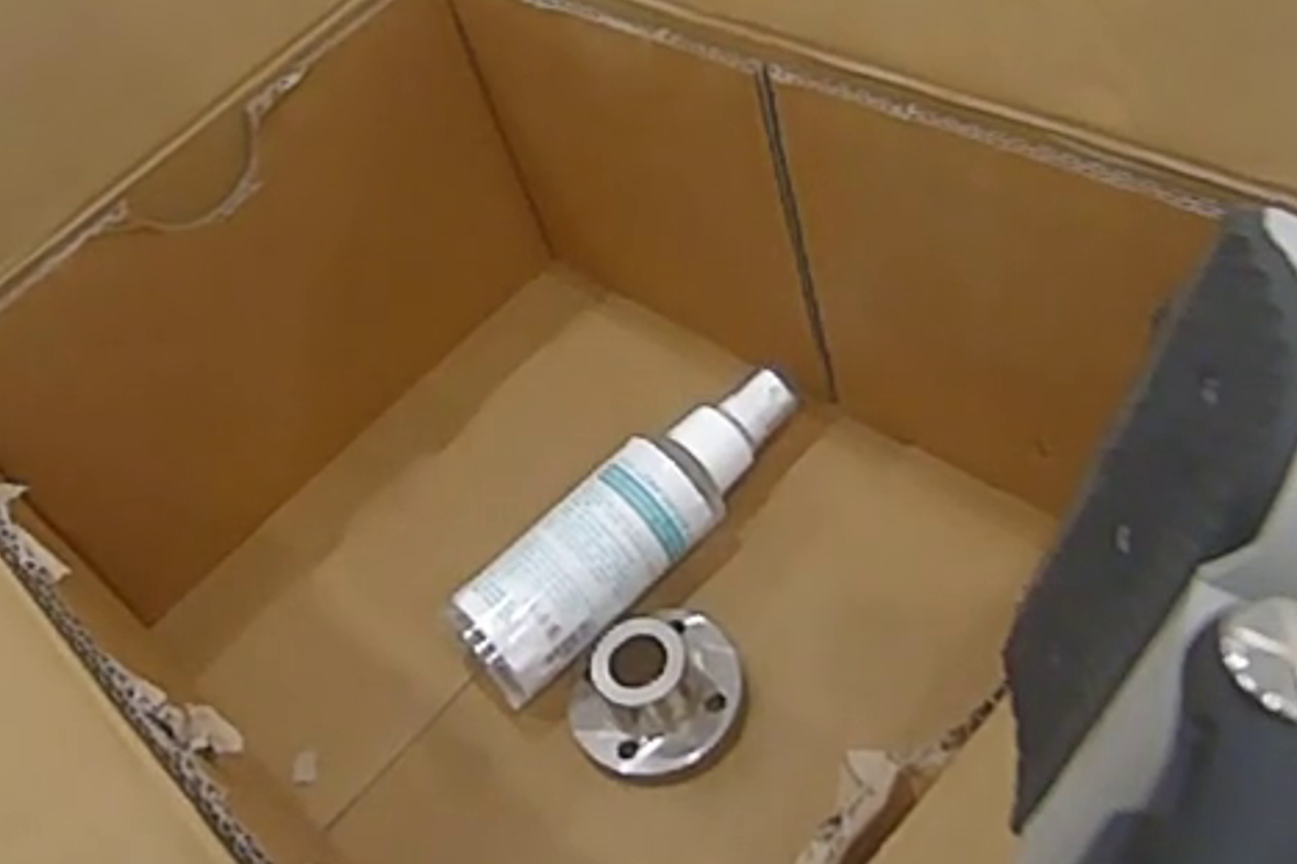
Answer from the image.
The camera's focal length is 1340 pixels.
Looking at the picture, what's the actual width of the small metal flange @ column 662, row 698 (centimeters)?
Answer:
about 5.5 centimeters
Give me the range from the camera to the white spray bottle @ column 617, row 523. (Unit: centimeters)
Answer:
about 42.1 centimeters
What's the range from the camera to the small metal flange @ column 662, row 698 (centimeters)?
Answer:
about 38.7 centimeters
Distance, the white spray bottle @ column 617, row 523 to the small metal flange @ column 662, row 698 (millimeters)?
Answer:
about 57 millimeters
